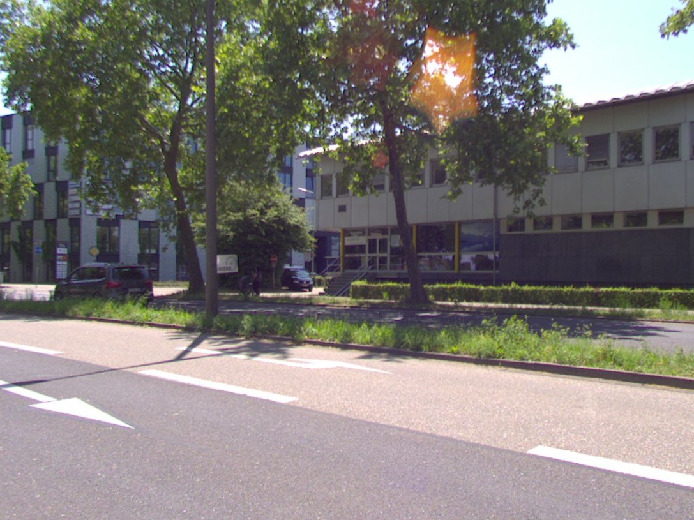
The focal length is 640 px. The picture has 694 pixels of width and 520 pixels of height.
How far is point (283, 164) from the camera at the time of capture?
23746 millimetres

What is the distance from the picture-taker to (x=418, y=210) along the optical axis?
3520cm

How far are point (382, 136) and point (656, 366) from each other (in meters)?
18.4

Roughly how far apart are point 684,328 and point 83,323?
625 inches

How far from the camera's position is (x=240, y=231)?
44.5 meters

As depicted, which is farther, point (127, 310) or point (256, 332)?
point (127, 310)

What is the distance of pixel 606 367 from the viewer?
8327mm

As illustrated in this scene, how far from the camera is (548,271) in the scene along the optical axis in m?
30.1

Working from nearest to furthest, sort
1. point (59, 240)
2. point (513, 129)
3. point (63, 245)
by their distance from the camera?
point (513, 129) < point (63, 245) < point (59, 240)

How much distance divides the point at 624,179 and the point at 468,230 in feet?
29.4

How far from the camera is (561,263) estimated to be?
97.0ft

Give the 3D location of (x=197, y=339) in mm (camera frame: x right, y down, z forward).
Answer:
(-3190, 1653, 13957)

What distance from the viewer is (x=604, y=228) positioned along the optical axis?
3119cm

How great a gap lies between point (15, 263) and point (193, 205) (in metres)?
43.1

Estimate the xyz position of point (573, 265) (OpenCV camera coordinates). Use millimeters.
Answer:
(10550, 240, 28995)

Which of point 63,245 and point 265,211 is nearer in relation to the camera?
point 265,211

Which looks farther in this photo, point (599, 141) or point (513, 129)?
point (599, 141)

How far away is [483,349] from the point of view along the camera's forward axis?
31.8 feet

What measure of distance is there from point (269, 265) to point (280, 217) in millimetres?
3767

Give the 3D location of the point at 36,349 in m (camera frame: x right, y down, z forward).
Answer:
(-5.85, 1.65, 12.44)

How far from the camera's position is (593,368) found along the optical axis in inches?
326

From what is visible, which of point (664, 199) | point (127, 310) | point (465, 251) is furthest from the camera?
point (465, 251)

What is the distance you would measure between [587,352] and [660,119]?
2091 cm
